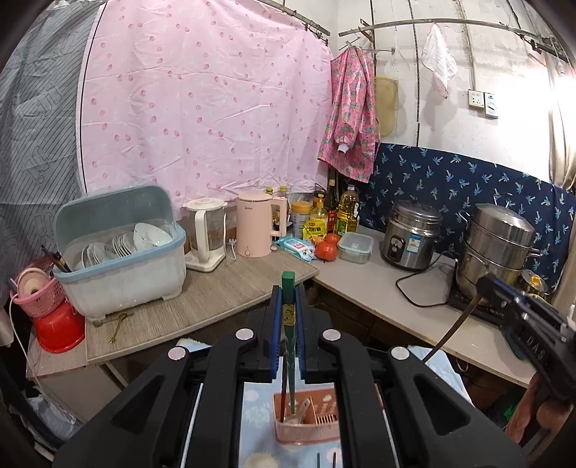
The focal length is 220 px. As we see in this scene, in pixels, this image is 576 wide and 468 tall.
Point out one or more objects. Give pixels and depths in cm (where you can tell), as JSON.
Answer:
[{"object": "rice cooker", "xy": [412, 233], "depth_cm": 78.2}, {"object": "blue spotted cloth", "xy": [259, 396], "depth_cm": 38.5}, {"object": "dish rack", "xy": [119, 248], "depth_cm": 52.5}, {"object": "pink kettle", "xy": [257, 226], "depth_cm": 82.4}, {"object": "green chopstick", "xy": [288, 288], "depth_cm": 12.2}, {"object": "pink utensil caddy", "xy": [306, 428]}]

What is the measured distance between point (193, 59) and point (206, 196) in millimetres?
547

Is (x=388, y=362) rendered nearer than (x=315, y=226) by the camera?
Yes

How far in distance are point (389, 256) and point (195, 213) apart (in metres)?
0.78

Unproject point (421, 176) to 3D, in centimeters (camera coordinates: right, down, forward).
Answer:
(66.9, -28.4, 94.0)

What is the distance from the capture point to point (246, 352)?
0.07 metres

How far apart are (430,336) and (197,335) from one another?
2.217 feet

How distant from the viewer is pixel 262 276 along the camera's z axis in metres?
0.75

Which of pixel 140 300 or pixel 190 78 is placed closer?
pixel 140 300

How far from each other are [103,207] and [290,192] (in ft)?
2.96

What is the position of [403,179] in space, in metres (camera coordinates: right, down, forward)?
(0.605, -0.283, 1.027)

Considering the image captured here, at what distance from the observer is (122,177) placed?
0.57 metres

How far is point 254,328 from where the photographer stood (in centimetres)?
8.5

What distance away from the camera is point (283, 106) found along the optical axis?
3.041ft

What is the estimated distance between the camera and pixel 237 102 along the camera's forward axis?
2.488ft

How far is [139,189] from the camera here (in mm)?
529

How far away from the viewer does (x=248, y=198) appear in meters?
0.79

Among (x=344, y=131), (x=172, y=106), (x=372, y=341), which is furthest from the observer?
(x=344, y=131)
